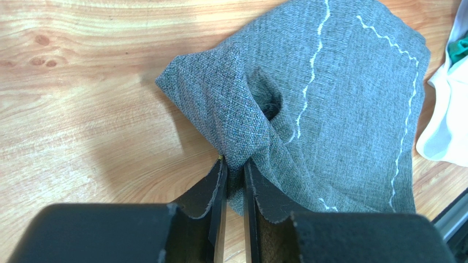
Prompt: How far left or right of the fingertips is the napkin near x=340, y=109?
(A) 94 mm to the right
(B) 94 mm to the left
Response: A

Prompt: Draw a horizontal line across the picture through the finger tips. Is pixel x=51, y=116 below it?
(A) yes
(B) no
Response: B

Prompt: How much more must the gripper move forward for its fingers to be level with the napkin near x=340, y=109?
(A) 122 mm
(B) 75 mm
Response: B

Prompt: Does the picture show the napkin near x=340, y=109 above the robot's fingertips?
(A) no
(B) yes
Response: B

